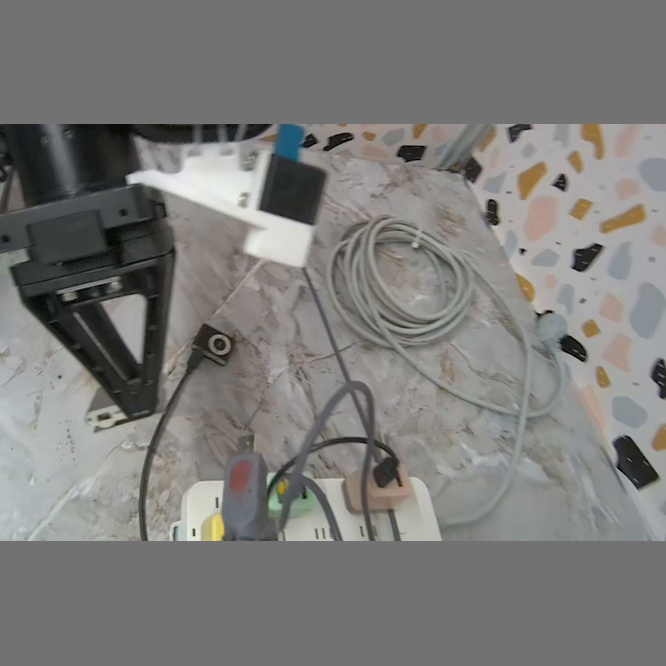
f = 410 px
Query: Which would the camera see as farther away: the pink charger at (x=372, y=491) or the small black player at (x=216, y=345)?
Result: The small black player.
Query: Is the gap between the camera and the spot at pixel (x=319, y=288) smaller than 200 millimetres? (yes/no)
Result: No.
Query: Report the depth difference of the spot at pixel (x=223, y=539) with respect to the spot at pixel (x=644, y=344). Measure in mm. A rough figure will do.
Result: About -508 millimetres.
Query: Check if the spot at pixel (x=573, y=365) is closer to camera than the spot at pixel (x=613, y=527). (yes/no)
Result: No.
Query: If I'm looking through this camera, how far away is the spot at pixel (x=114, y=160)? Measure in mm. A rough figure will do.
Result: About 164 millimetres.
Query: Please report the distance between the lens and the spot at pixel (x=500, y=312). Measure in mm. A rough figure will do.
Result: About 646 millimetres.
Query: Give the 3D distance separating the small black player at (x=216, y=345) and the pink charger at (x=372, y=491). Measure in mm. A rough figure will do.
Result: About 196 millimetres.
